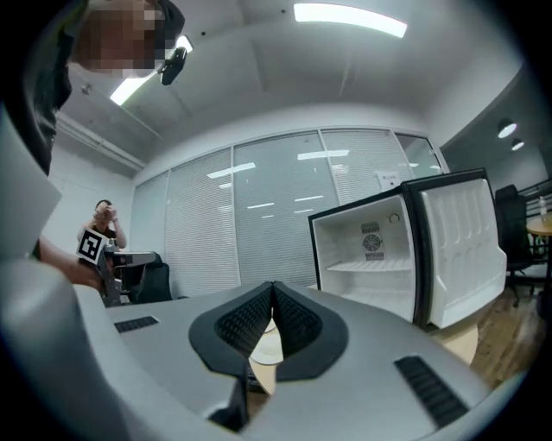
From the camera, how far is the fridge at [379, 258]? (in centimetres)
about 51.4 centimetres

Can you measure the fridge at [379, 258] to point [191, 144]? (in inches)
about 102.1 inches

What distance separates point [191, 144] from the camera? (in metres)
about 1.693 metres

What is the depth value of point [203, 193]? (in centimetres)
about 147.7 centimetres

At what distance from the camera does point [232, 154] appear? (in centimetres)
about 151.6 centimetres

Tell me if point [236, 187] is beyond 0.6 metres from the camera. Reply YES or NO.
YES

